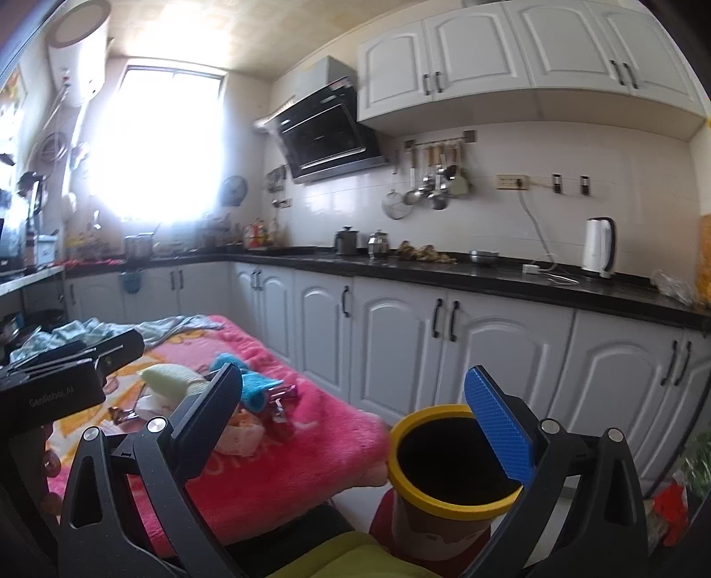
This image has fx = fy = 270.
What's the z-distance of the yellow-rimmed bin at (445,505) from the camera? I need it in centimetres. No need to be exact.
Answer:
Maybe 26 cm.
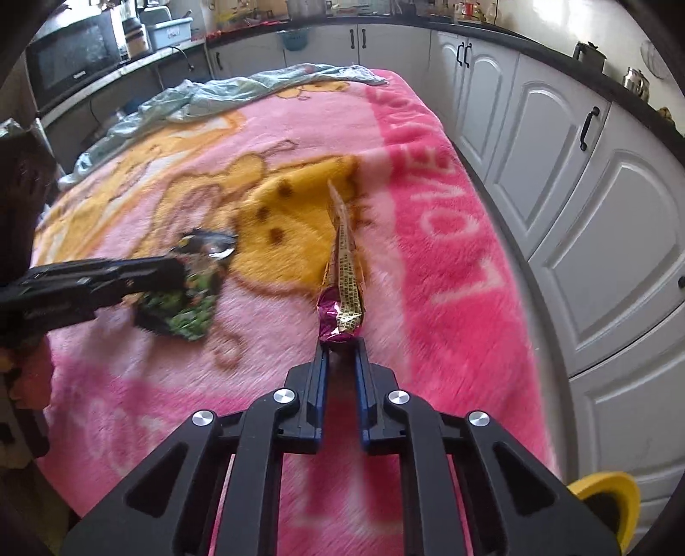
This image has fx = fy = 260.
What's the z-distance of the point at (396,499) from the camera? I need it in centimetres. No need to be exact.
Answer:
Maybe 8 cm.
